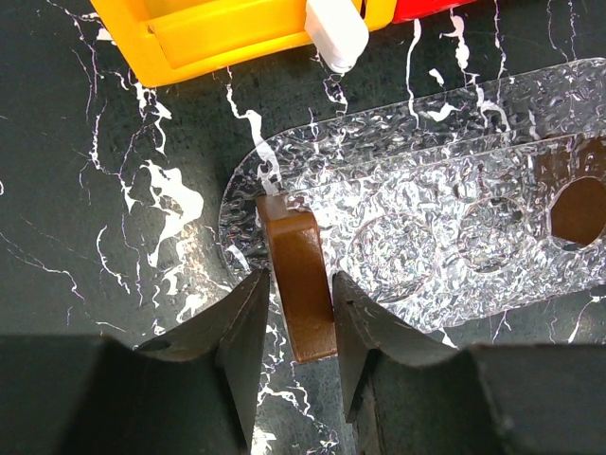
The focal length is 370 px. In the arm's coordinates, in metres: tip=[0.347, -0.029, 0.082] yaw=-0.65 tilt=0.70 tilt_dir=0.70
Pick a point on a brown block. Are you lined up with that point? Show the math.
Brown block: pixel (291, 229)
Going straight down, the gripper lands at: (299, 278)
Error right in the picture: about -0.003 m
Error up in the picture: about 0.020 m
Picture right, in the arm's axes = (cos(yaw), sin(yaw)) = (cos(-0.65), sin(-0.65)) = (0.796, -0.605)
Picture up, in the arm's axes = (-sin(yaw), cos(yaw)) = (0.605, 0.796)
Move = error right * picture right + error up * picture up = -0.003 * (0.796, -0.605) + 0.020 * (0.605, 0.796) = (0.010, 0.018) m
Target = tip + move = (0.347, -0.029) + (0.010, 0.018) = (0.357, -0.011) m
Distance to move = sqrt(0.010^2 + 0.018^2) = 0.021 m
Lined up (within 0.02 m)? 0.021 >= 0.02, so no
